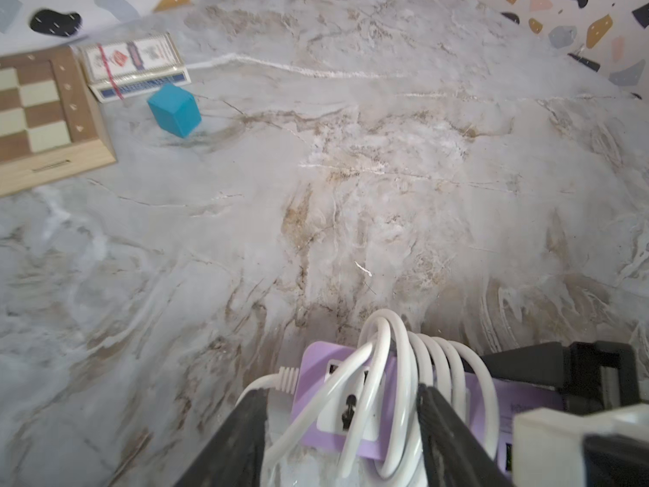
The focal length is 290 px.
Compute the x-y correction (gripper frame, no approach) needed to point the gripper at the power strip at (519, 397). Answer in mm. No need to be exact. 95mm right, then 54mm down
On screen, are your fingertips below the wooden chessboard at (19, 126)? Yes
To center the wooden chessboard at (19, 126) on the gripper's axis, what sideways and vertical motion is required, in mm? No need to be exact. 257mm left, then 59mm up
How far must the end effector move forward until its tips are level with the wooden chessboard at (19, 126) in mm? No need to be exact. 181mm
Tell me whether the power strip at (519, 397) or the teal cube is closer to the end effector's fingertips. The power strip
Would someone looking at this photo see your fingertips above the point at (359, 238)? No
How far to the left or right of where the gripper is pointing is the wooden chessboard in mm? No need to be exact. 257mm left
